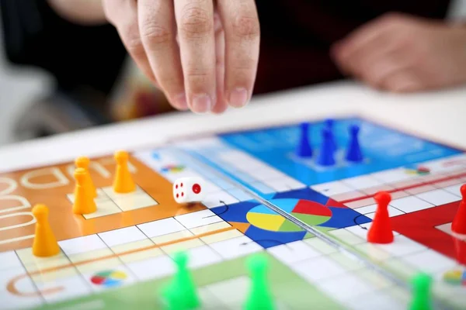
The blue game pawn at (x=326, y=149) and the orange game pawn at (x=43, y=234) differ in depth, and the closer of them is the orange game pawn.
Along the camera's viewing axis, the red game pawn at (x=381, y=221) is 40.4 cm out.
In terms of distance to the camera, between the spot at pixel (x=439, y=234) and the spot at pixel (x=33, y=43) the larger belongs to the spot at pixel (x=33, y=43).
